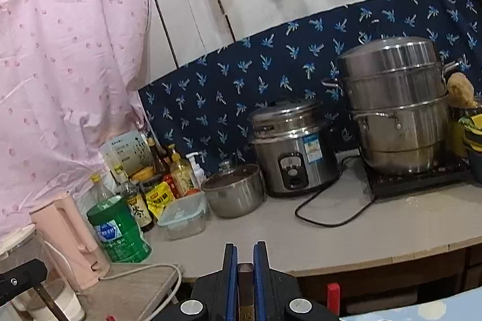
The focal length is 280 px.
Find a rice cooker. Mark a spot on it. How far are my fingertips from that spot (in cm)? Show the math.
Where the fingertips would meet: pixel (248, 261), depth ~ 12.9 cm
Rice cooker: pixel (290, 138), depth ~ 73.6 cm
Forward = object depth - fingertip depth = 73.6 - 12.9 = 60.7 cm
Right of the fingertips ~ 11.7 cm
Down from the fingertips ~ -15.8 cm
Distance = sqrt(forward**2 + right**2 + down**2) = sqrt(60.7**2 + 11.7**2 + (-15.8)**2) = 63.8 cm
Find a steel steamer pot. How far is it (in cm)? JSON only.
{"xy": [392, 81], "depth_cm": 51.7}
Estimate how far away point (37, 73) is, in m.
0.663
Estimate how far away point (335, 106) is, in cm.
92.7
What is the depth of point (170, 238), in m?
0.791
